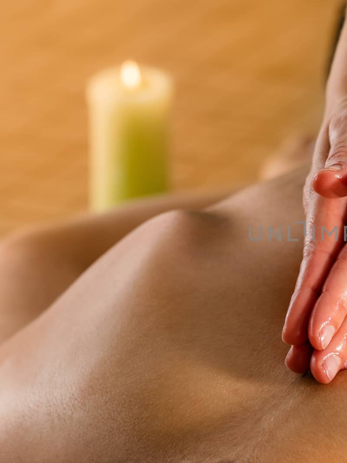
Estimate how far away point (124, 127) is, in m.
1.397
